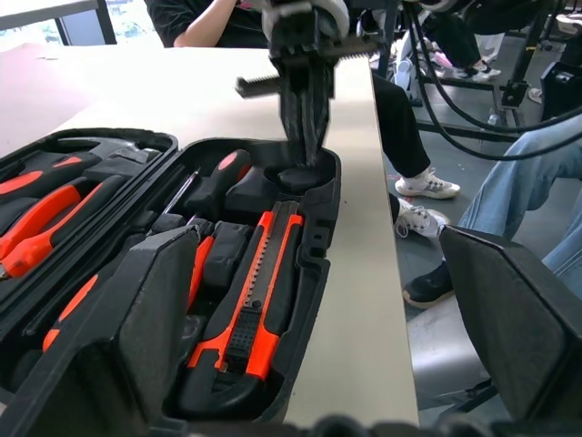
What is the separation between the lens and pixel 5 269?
203mm

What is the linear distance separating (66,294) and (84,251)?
0.089 feet

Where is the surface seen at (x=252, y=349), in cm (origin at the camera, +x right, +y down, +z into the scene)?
(-1.9, 6.1, 17.1)

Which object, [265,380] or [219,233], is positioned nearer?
[265,380]

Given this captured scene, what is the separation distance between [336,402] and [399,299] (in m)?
0.077

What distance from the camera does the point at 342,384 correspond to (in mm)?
176

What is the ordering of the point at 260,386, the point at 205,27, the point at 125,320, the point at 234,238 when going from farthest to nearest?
1. the point at 205,27
2. the point at 234,238
3. the point at 260,386
4. the point at 125,320

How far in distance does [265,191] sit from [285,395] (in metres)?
0.154

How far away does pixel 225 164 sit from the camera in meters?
0.293

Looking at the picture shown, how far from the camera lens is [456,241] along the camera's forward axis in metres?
0.095

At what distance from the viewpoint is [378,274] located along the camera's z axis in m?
0.235

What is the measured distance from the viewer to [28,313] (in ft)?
0.581

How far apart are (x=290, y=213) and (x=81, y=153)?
0.199 m

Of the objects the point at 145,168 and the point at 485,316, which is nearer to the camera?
the point at 485,316

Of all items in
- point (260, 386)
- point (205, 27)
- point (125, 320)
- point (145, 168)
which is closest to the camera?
point (125, 320)

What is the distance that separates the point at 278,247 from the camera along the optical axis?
22.5 centimetres

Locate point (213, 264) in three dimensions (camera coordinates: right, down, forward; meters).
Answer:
(-0.046, 0.026, 0.213)

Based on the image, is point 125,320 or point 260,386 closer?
point 125,320

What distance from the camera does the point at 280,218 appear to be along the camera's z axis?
0.248 metres

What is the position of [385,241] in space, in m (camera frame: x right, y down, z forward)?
(0.067, 0.016, 0.261)

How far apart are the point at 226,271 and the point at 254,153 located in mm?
141

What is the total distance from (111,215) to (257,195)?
0.101 metres

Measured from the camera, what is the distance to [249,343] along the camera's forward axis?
17.3 cm
